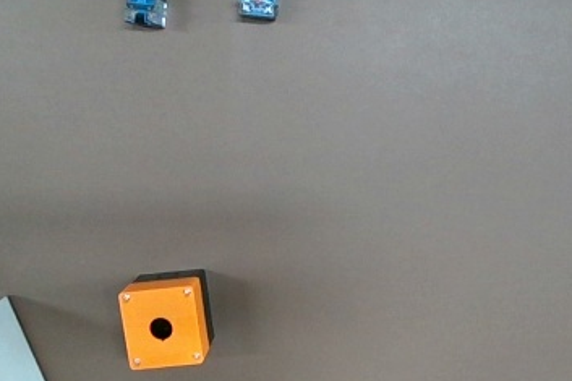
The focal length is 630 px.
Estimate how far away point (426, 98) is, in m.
0.625
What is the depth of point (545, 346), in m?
0.661
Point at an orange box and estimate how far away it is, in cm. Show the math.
Location: (164, 307)
Endpoints: (161, 274), (171, 366)
Span in the image = √((171 − 161)² + (366 − 274)²) = 93 px
Real span ≈ 8.9 cm
Distance = focal length × real span ÷ span in the image = 630 × 8.9 ÷ 93 = 60.3 cm
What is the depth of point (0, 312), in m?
0.629
